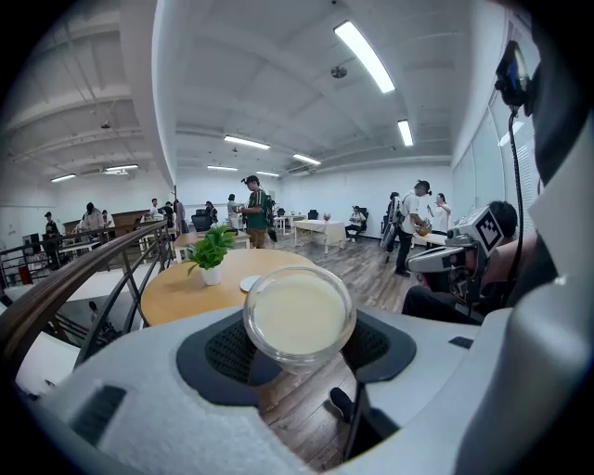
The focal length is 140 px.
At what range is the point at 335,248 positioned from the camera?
3.959 meters

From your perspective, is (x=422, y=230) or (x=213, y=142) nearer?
(x=422, y=230)

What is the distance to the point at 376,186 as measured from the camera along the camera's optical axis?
4.540 m

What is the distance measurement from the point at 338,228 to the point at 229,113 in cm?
414.0

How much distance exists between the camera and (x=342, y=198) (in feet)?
18.252

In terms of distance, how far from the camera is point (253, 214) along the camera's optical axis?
2210 millimetres

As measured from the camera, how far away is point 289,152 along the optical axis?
5117 millimetres

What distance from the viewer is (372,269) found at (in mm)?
2457

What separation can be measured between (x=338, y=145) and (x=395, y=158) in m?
2.191

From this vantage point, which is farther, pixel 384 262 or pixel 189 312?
pixel 384 262

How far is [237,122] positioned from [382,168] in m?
4.963

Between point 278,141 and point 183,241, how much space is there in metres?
4.648

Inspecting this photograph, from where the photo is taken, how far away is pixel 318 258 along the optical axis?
320.6 centimetres

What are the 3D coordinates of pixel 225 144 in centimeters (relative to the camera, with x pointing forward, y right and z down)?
(412.9, -253.3, -323.9)

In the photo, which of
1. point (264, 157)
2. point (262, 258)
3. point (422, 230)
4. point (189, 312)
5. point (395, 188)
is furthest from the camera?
point (264, 157)

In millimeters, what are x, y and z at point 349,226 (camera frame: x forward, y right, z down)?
(4785, 1864, -313)

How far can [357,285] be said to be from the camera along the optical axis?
197.1 cm
